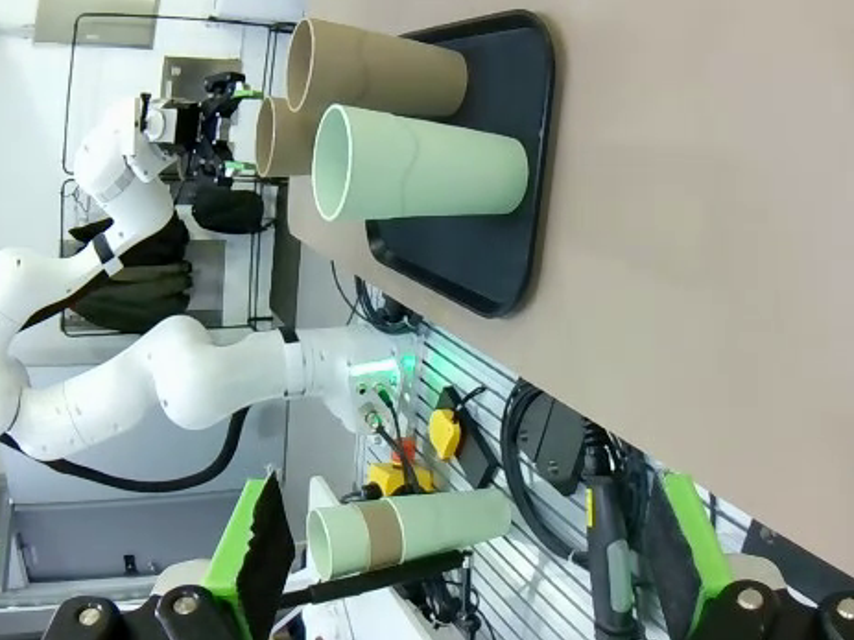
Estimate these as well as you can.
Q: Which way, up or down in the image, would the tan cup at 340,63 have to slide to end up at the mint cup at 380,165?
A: down
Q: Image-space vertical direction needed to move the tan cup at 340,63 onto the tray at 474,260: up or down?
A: down
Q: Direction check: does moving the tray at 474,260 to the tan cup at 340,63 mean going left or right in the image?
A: left
